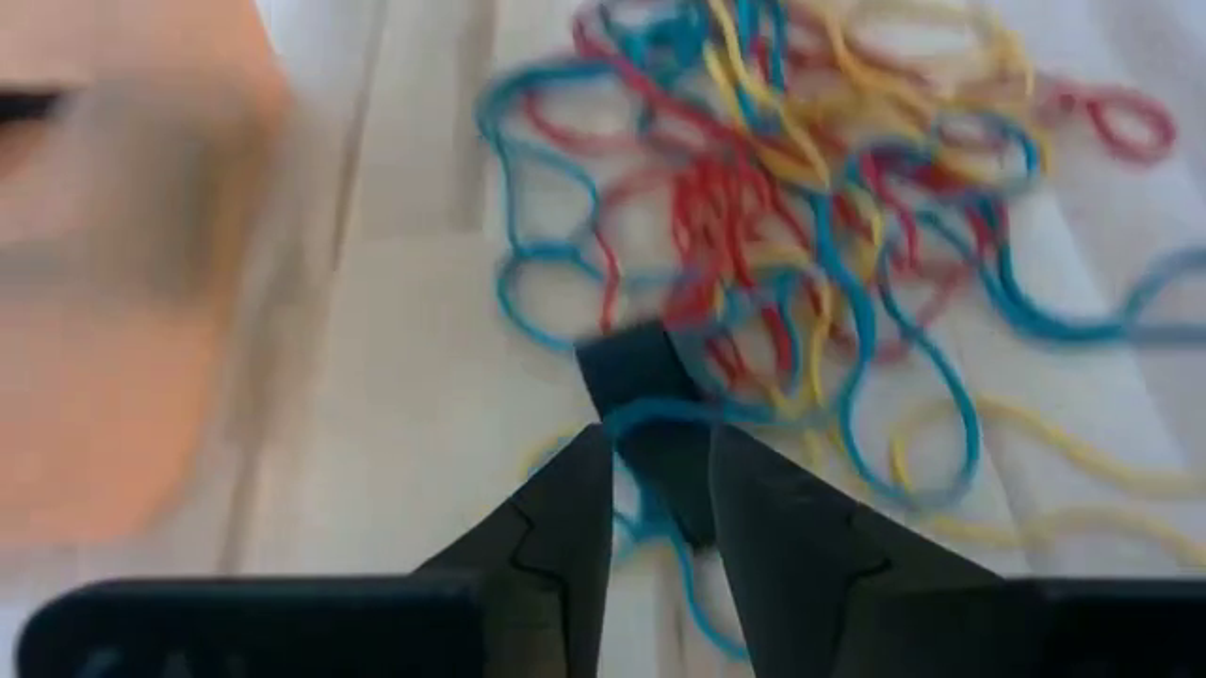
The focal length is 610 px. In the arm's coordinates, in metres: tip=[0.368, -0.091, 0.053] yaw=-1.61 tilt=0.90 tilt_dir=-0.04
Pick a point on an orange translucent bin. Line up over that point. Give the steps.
Orange translucent bin: at (132, 177)
Going straight down, the gripper lands at: (650, 515)
Offset right in the picture ≈ -0.166 m
Offset up in the picture ≈ 0.109 m
Picture right, in the arm's axes = (cos(yaw), sin(yaw)) = (cos(-1.61), sin(-1.61)) = (-0.039, -0.999)
Picture up, in the arm's axes = (-sin(yaw), cos(yaw)) = (0.999, -0.039)
Move = offset right × picture right + offset up × picture up = -0.166 × (-0.039, -0.999) + 0.109 × (0.999, -0.039) = (0.115, 0.162) m
Target = tip + move = (0.368, -0.091) + (0.115, 0.162) = (0.483, 0.071) m
Length of the move = √(0.115² + 0.162²) = 0.199 m
Lined up before the move (within 0.02 m)? 0.199 ≥ 0.02, so no
